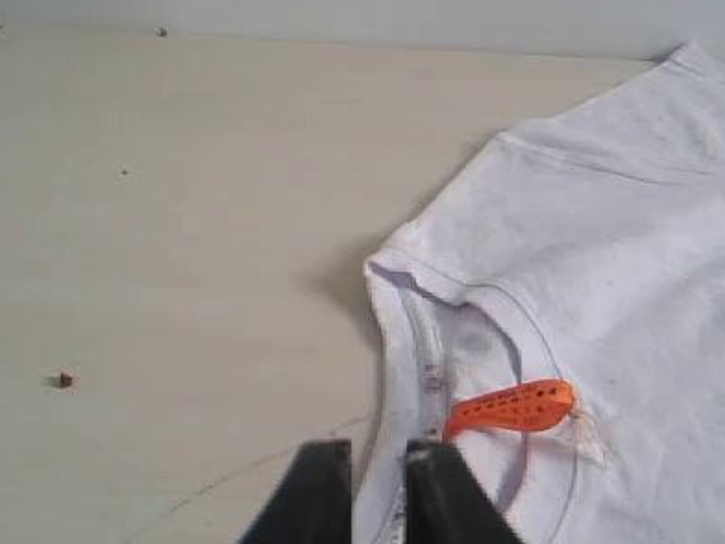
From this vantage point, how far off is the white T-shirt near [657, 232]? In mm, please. Around 472 mm
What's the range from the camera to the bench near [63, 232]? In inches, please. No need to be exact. Around 18 in
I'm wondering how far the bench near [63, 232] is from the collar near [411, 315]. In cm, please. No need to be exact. Around 19 cm
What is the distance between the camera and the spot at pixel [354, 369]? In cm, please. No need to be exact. Around 39 cm
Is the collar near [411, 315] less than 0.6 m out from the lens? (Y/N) Y
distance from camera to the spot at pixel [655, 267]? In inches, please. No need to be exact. Around 18 in
